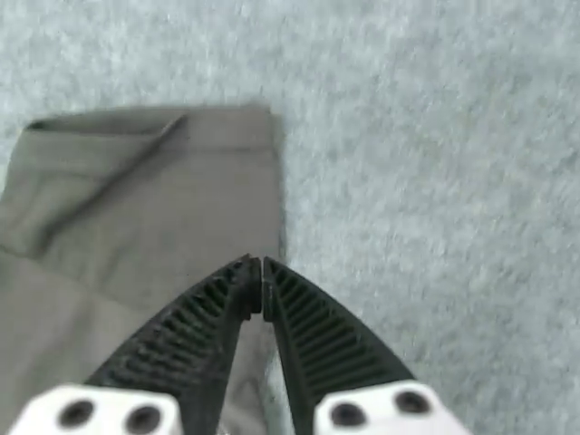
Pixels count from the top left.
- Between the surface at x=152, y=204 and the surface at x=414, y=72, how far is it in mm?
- Best guess: 129 mm.
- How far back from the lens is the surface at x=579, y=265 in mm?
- The surface at x=579, y=265 sits about 196 mm away.
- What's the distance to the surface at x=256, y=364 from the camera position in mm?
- The camera is 196 mm from the surface at x=256, y=364.
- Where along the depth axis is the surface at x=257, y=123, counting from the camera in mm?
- Somewhere near 181 mm.
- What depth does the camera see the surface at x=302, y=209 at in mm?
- It's 188 mm away.
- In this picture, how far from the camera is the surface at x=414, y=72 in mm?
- Close to 179 mm.
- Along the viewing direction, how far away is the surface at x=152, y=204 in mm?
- I'd say 185 mm.
